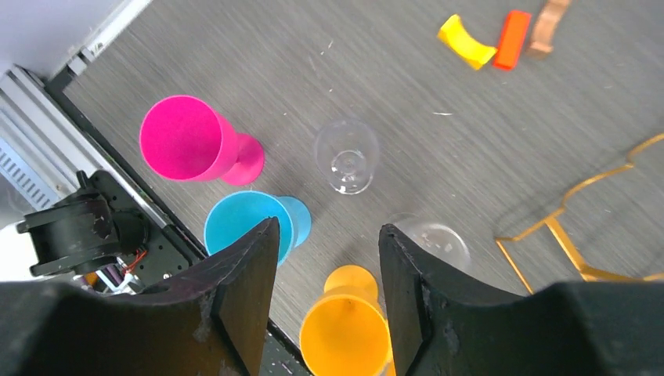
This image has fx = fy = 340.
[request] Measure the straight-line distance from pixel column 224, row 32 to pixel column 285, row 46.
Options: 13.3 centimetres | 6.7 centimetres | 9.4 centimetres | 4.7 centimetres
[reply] 9.4 centimetres
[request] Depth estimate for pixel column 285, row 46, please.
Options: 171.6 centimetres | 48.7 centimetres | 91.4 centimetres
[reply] 48.7 centimetres
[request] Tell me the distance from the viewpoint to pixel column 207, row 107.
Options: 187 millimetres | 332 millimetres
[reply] 332 millimetres
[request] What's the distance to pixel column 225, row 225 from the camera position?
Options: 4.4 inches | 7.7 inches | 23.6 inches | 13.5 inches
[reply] 13.5 inches
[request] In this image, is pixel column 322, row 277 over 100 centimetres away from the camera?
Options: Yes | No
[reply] No
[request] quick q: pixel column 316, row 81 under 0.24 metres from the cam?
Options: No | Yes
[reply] No
